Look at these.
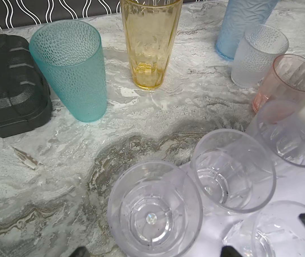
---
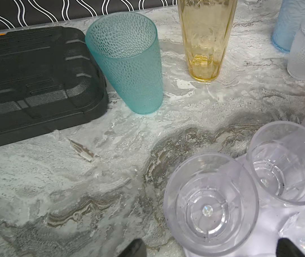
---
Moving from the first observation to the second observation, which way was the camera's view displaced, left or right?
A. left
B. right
A.

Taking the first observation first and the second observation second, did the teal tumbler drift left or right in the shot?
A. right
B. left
A.

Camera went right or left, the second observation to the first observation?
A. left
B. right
B.

